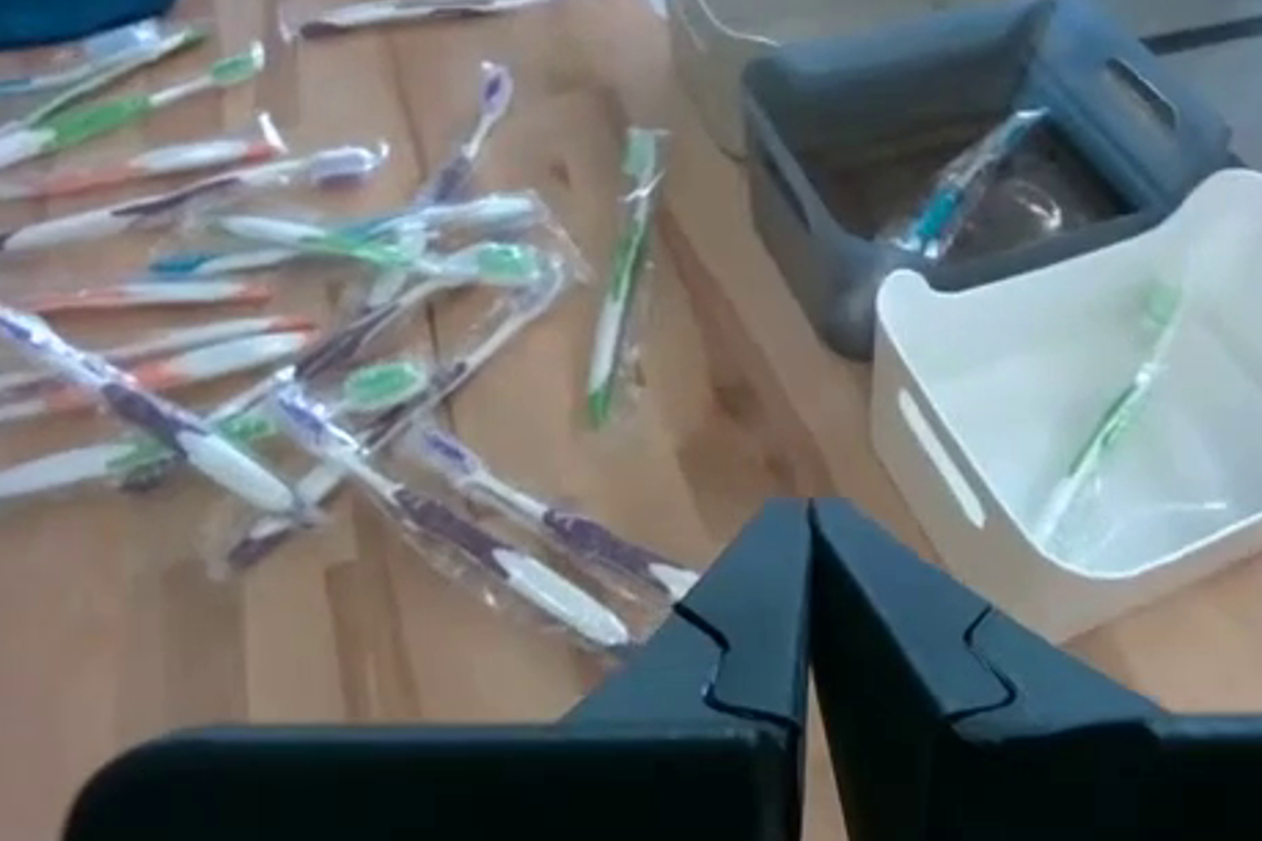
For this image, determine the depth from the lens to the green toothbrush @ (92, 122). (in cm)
About 49.8 centimetres
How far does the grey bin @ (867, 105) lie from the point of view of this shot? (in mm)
About 455 millimetres
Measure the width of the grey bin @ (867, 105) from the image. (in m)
About 0.207 metres
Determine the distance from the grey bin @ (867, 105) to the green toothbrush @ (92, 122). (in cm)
About 43.2 centimetres
